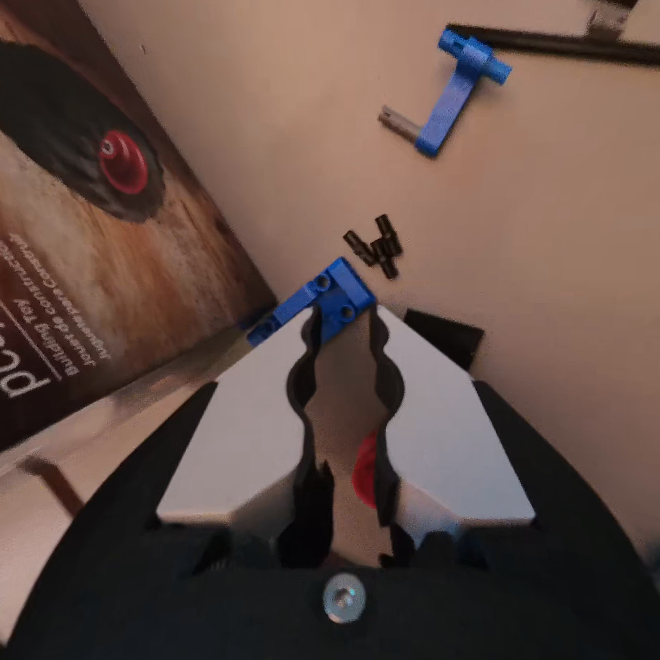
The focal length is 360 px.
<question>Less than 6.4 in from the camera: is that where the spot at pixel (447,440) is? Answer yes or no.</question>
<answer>Yes</answer>
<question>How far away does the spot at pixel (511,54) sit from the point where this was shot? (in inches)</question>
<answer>5 in</answer>
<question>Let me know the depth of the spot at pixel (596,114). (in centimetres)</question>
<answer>12 cm</answer>
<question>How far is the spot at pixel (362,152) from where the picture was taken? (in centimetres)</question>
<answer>14 cm</answer>
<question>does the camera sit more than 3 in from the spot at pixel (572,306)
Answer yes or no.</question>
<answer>Yes</answer>
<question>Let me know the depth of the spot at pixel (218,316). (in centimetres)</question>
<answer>12 cm</answer>
